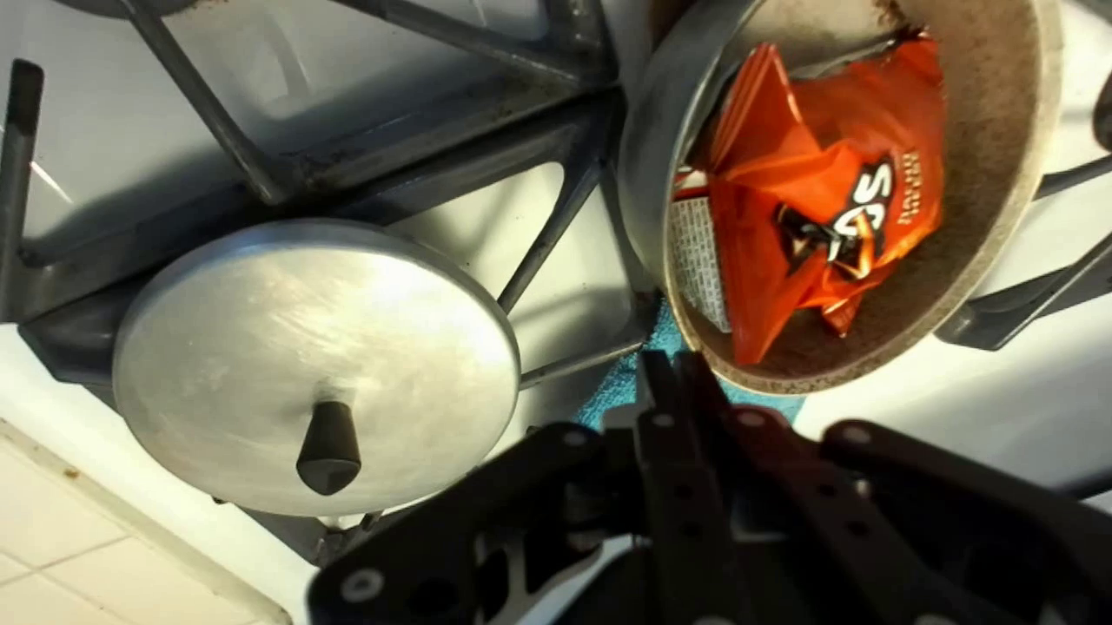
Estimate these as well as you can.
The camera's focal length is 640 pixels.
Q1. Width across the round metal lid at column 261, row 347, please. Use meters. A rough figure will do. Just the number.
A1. 0.15

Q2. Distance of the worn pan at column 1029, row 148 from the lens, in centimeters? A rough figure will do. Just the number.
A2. 24

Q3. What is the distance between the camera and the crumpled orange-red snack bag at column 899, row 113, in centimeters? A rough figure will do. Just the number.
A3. 21

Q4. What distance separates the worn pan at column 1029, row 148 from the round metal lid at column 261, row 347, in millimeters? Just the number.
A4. 294

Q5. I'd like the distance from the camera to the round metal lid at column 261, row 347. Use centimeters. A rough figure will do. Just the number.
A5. 23

